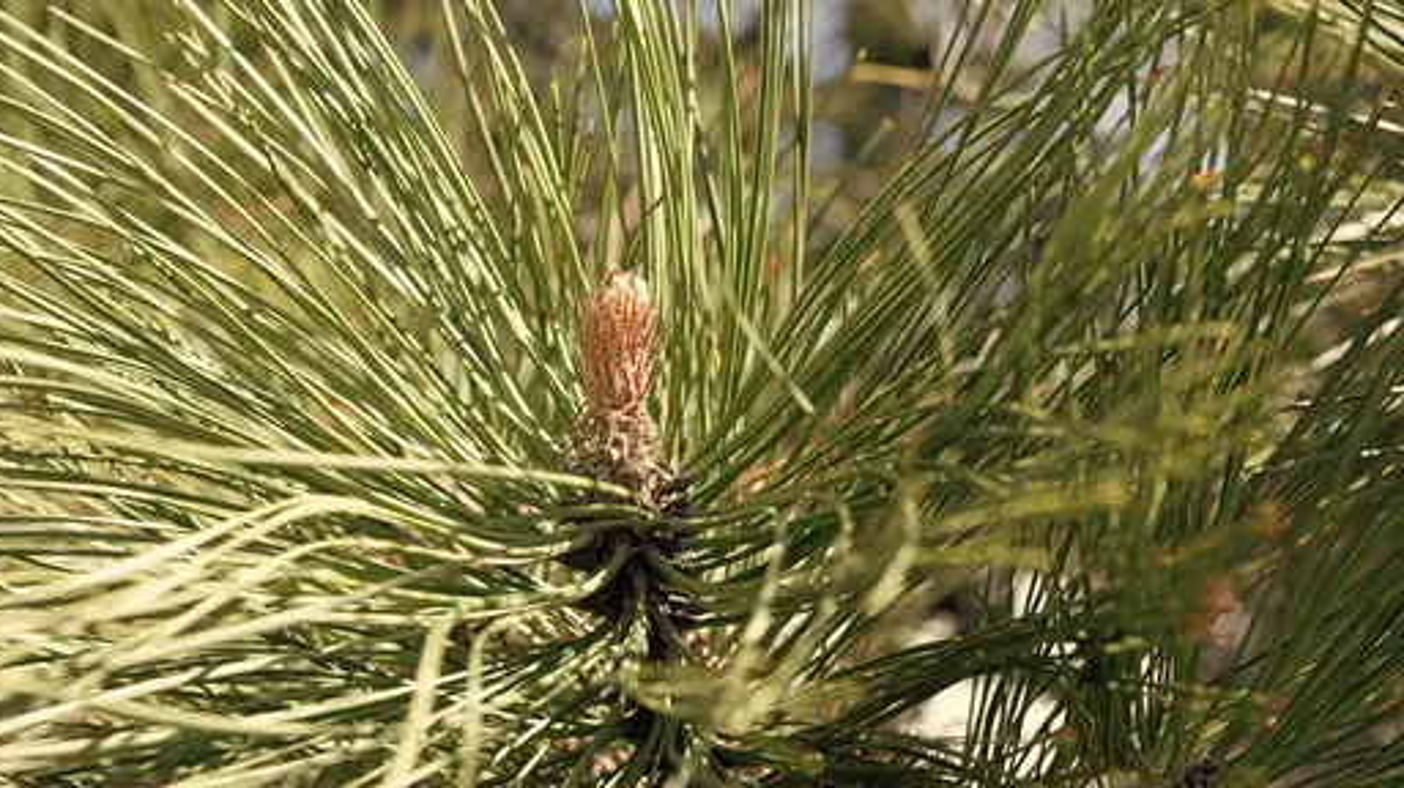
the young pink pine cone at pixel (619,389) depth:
54 cm
